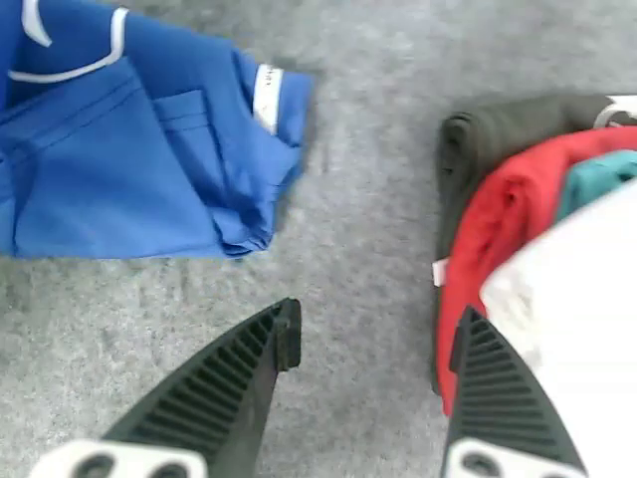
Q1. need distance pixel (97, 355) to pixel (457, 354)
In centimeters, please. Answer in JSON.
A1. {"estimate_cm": 21.6}

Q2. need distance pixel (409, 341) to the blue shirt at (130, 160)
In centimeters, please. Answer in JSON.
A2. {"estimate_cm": 18.2}

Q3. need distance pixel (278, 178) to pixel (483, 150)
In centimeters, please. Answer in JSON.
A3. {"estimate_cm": 10.0}

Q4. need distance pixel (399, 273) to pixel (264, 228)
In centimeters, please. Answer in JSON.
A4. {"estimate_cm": 8.3}

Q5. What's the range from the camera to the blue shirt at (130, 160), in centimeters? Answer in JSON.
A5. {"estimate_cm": 22.0}

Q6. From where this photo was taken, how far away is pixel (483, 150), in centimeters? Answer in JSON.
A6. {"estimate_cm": 21.2}

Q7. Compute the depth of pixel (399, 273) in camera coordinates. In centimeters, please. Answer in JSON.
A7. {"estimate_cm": 26.1}

